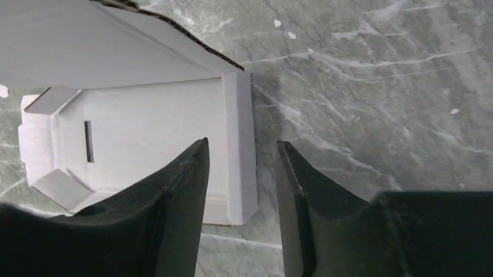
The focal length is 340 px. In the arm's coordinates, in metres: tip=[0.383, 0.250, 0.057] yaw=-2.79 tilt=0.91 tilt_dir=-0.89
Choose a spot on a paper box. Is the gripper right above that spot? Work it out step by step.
Paper box: pixel (23, 28)
Where the gripper would land: (276, 137)
Gap right in the picture: about -0.056 m
Gap up in the picture: about 0.045 m
Picture right, in the arm's axes = (cos(yaw), sin(yaw)) = (cos(-2.79), sin(-2.79)) = (-0.939, -0.344)
Picture up, in the arm's axes = (-sin(yaw), cos(yaw)) = (0.344, -0.939)
Move = gap right * picture right + gap up * picture up = -0.056 * (-0.939, -0.344) + 0.045 * (0.344, -0.939) = (0.068, -0.023) m
Goal = tip + move = (0.383, 0.250) + (0.068, -0.023) = (0.451, 0.227) m
Distance to move = sqrt(0.068^2 + (-0.023)^2) = 0.072 m
Lined up (within 0.02 m)? 0.072 >= 0.02, so no
